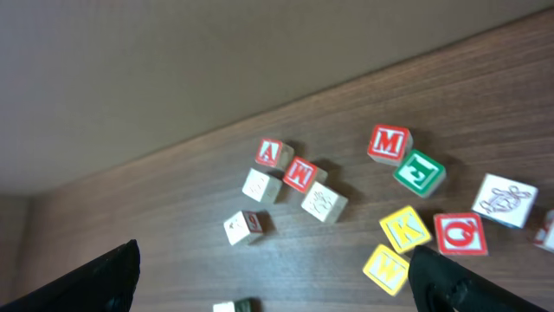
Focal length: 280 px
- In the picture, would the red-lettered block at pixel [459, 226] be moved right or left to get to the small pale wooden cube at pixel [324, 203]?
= left
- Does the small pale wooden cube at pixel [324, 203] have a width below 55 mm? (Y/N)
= Y
